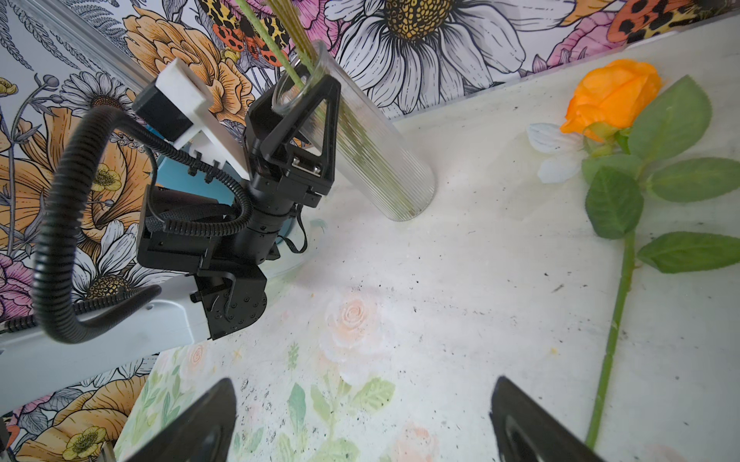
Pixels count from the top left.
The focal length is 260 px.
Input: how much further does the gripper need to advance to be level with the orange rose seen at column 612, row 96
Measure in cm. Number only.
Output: 19.3
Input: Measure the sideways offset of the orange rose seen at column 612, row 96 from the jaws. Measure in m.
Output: right by 0.214
